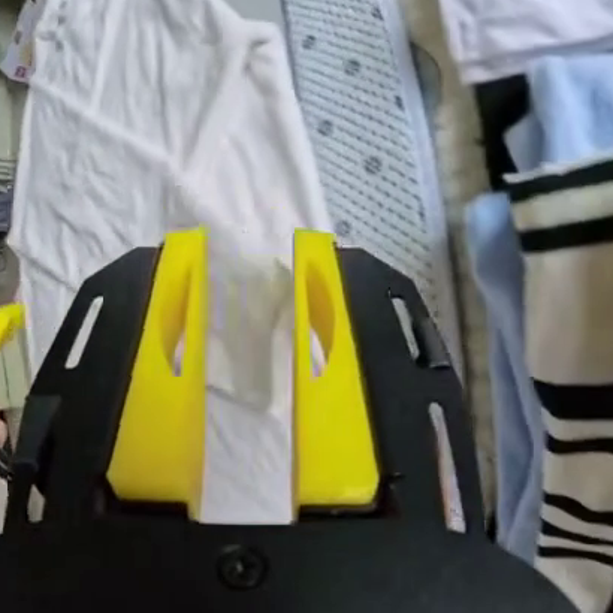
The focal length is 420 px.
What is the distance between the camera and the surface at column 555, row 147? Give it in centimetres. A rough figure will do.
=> Somewhere near 13 cm.
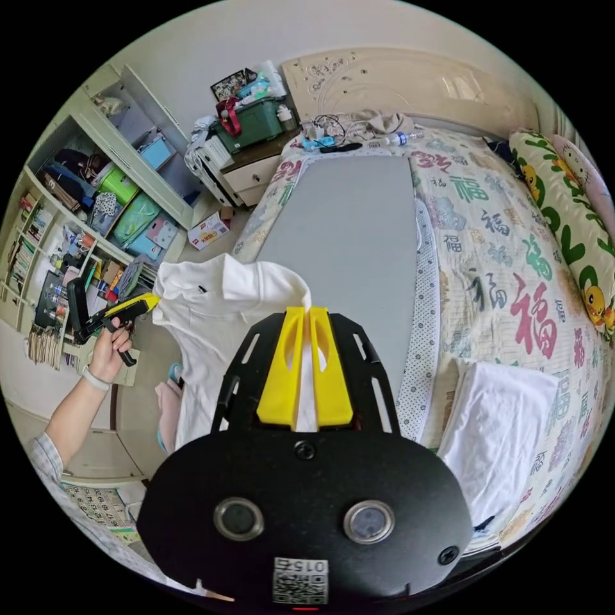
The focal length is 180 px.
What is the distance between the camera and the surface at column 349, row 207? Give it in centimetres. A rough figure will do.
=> Somewhere near 45 cm.
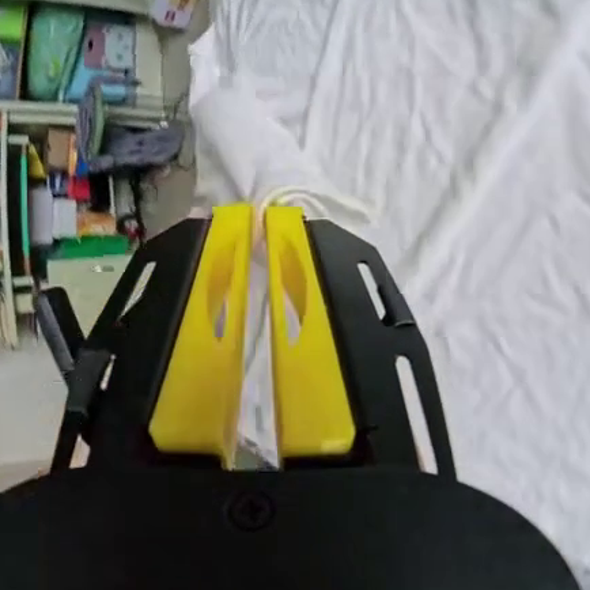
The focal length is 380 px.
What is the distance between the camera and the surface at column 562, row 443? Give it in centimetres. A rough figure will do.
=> Somewhere near 20 cm.
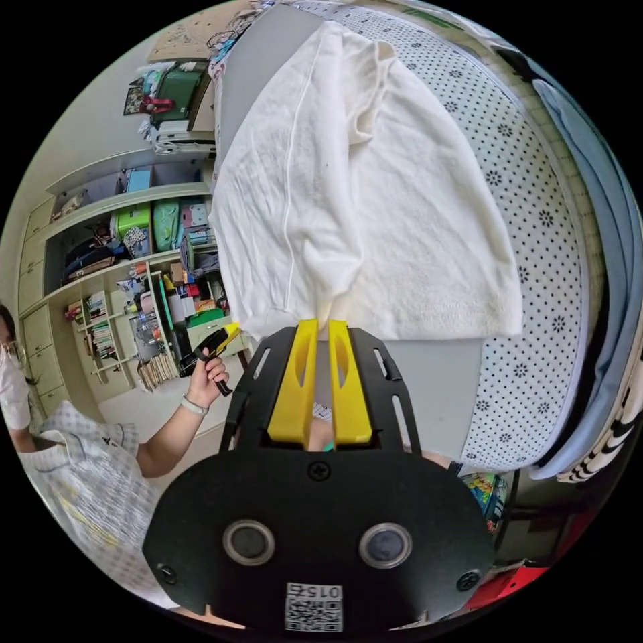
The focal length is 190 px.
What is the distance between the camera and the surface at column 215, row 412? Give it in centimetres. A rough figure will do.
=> Somewhere near 203 cm.
